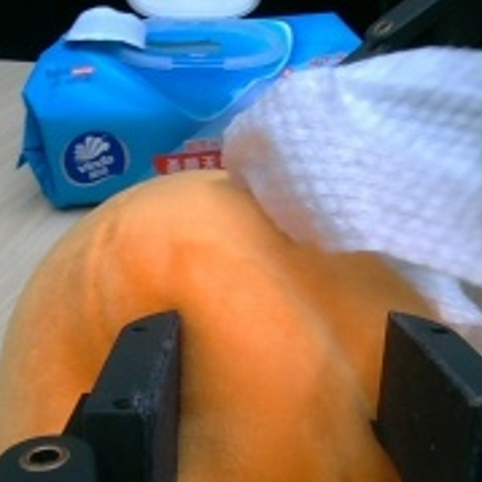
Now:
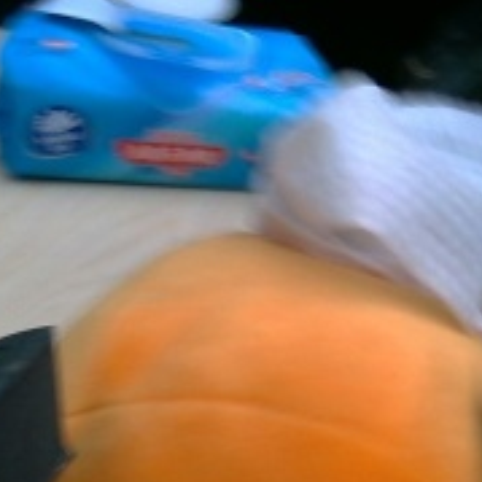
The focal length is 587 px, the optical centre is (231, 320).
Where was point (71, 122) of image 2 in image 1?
[103, 146]
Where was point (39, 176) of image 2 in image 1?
[79, 204]
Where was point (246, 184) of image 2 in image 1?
hidden
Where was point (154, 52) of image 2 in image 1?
[179, 60]
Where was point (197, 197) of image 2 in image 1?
hidden
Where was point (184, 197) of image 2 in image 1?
hidden
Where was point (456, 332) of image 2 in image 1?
moved
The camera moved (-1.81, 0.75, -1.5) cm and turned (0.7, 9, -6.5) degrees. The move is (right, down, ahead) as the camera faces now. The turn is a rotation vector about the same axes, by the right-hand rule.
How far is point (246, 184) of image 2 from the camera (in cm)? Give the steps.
Same point in image 1: hidden, so can't triangulate
Depth ≈ 34.9 cm
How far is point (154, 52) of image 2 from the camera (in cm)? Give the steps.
Same point in image 1: (179, 60)
Lens distortion: small
Without the rotation = (179, 60) rotated by (-0.7, -9, 6.5) degrees = (115, 53)
Disparity in x = 115 − 154 = -39 px
Pixels from centre = 115 − 231 = -116 px
Depth = (focal length × move right − pixels from centre × move ahead) / disparity = (587 × (-1.81) − (-116) × (-1.5)) / (-39) = (-1062.47 − 174) / (-39) = -1236.47 / (-39) = 31.7 cm
